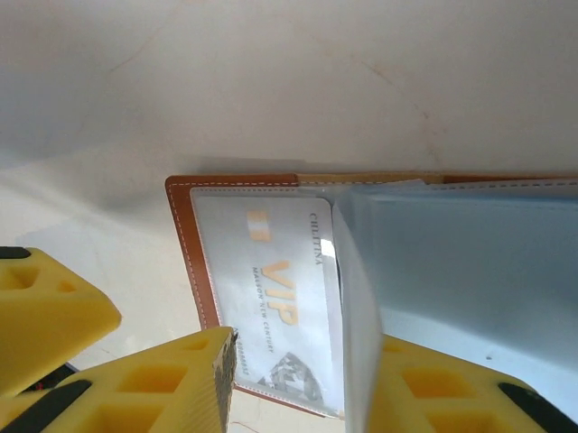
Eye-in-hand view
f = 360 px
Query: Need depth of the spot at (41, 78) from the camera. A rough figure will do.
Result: Approx. 170 millimeters.
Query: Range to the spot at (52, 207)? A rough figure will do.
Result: Approx. 214 millimeters.
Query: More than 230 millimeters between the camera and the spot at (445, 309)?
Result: No.
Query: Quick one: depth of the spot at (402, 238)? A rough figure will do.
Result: Approx. 100 millimeters.
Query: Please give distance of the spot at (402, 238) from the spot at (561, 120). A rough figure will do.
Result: Approx. 45 millimeters.
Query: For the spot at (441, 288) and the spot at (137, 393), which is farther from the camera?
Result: The spot at (441, 288).
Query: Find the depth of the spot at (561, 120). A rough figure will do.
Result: Approx. 75 millimeters.
